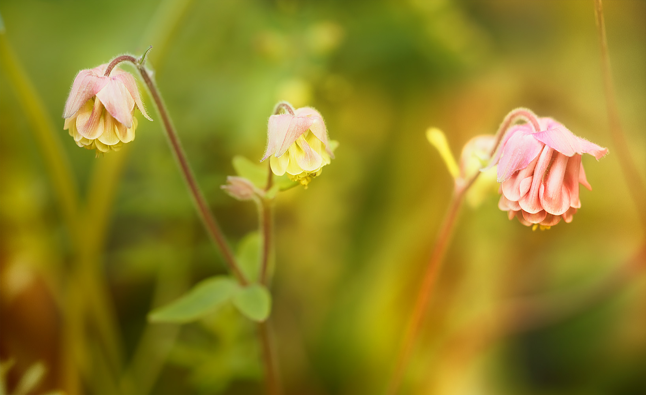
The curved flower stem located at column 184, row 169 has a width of 2 mm.
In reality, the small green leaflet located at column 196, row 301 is 11 mm wide.
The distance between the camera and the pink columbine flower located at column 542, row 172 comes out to 215 mm.
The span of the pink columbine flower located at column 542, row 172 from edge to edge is 32 mm.
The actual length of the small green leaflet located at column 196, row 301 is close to 33 mm.
